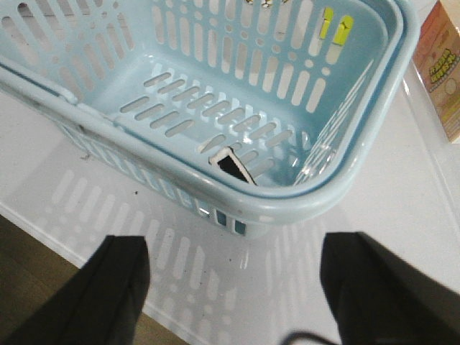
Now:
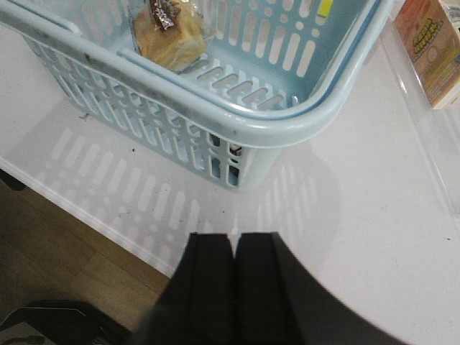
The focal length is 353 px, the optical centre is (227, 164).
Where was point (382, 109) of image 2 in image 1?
[396, 144]
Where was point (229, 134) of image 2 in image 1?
[234, 212]
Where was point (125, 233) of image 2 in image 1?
hidden
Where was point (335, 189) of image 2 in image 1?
hidden
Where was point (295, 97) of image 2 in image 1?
[304, 133]
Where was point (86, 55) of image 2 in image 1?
[80, 126]
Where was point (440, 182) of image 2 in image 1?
out of view
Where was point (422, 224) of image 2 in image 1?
[441, 272]
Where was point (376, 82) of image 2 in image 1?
[390, 114]
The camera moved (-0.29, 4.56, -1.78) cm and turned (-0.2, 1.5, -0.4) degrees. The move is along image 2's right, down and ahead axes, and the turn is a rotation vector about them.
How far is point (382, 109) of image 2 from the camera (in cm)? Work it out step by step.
In image 1: (396, 144)
Lens distortion: small
With the camera's turn undone = (396, 144) rotated by (0.2, -1.5, 0.4) degrees = (385, 144)
Shift in y = 144 - 109 = 35 px
Pixels from centre = 144 - 164 = -20 px
Depth = (focal length * move down - pixels from centre * move ahead) / shift = (353 * 4.56 - (-20) * (-1.78)) / 35 = (1609.68 - 35.6) / 35 = 1574.08 / 35 = 45.0 cm
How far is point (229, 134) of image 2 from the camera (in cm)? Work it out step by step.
In image 1: (234, 212)
Lens distortion: small
With the camera's turn undone = (234, 212) rotated by (0.2, -1.5, 0.4) degrees = (224, 211)
Shift in y = 211 - 134 = 77 px
Pixels from centre = 211 - 164 = 47 px
Depth = (focal length * move down - pixels from centre * move ahead) / shift = (353 * 4.56 - 47 * (-1.78)) / 77 = (1609.68 - (-83.66)) / 77 = 1693.34 / 77 = 22.0 cm
